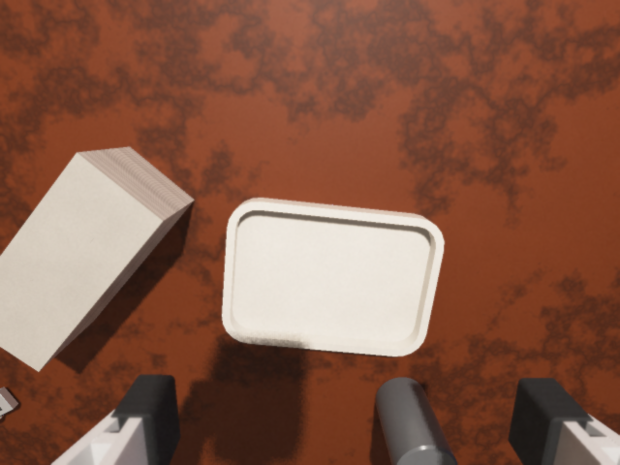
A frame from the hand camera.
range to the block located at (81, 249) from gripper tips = 11.0 cm
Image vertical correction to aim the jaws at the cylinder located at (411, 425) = down
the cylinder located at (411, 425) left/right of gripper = right
